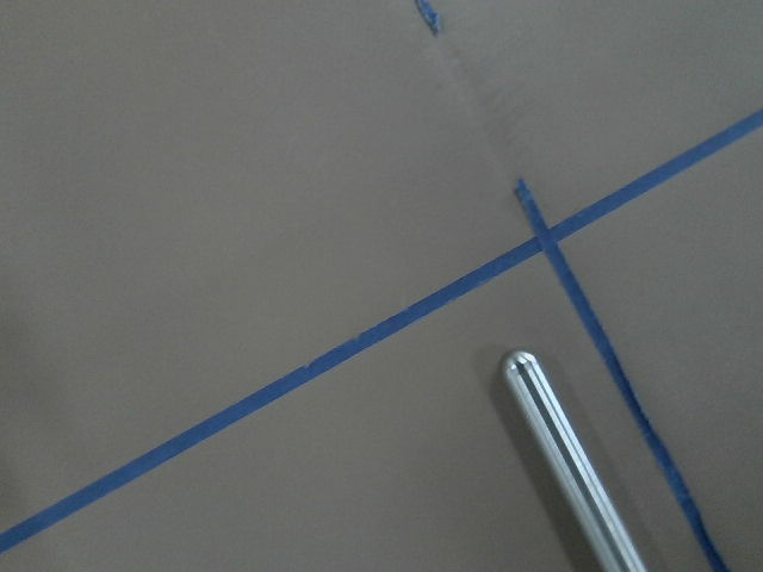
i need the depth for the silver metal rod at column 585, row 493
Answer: 0.333 metres
